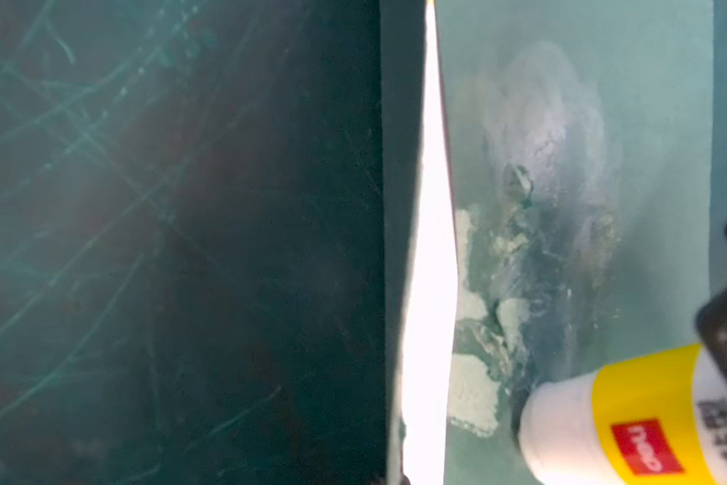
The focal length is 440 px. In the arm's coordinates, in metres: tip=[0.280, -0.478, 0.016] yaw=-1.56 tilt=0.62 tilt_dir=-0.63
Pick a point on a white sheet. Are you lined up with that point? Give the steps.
White sheet: at (422, 285)
Where the gripper would land if lowered vertically: (385, 471)
Offset right in the picture: about 0.007 m
Offset up in the picture: about 0.038 m
Picture right, in the arm's axes = (cos(yaw), sin(yaw)) = (cos(-1.56), sin(-1.56)) = (0.011, -1.000)
Picture up, in the arm's axes = (-sin(yaw), cos(yaw)) = (1.000, 0.011)
Move = offset right * picture right + offset up * picture up = 0.007 * (0.011, -1.000) + 0.038 * (1.000, 0.011) = (0.038, -0.007) m
Target = tip + move = (0.280, -0.478) + (0.038, -0.007) = (0.318, -0.485) m
Length of the move = sqrt(0.038^2 + (-0.007)^2) = 0.039 m
Lined up (within 0.02 m)? 0.039 >= 0.02, so no
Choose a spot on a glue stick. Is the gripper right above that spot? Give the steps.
Glue stick: at (642, 433)
Where the gripper would land if lowered vertically: (385, 471)
Offset right in the picture: about 0.042 m
Offset up in the picture: about 0.013 m
Picture right, in the arm's axes = (cos(yaw), sin(yaw)) = (cos(-1.56), sin(-1.56)) = (0.011, -1.000)
Picture up, in the arm's axes = (-sin(yaw), cos(yaw)) = (1.000, 0.011)
Move = offset right * picture right + offset up * picture up = 0.042 * (0.011, -1.000) + 0.013 * (1.000, 0.011) = (0.013, -0.042) m
Target = tip + move = (0.280, -0.478) + (0.013, -0.042) = (0.293, -0.520) m
Length of the move = sqrt(0.013^2 + (-0.042)^2) = 0.044 m
Lined up (within 0.02 m)? 0.044 >= 0.02, so no
